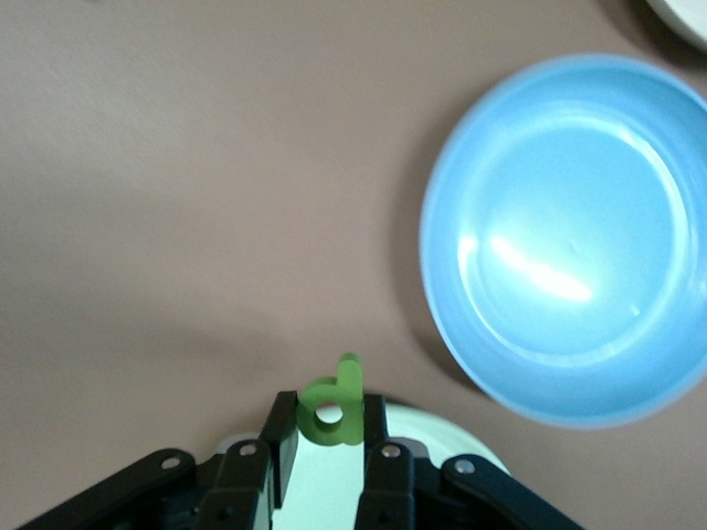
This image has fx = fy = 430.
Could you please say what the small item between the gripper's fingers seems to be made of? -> It seems to be made of plastic.
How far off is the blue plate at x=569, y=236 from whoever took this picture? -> about 9.6 inches
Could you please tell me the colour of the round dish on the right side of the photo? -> Light blue
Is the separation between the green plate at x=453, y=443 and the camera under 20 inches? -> yes
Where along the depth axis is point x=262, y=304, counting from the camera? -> about 9.1 inches
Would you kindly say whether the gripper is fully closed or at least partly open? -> Partly open
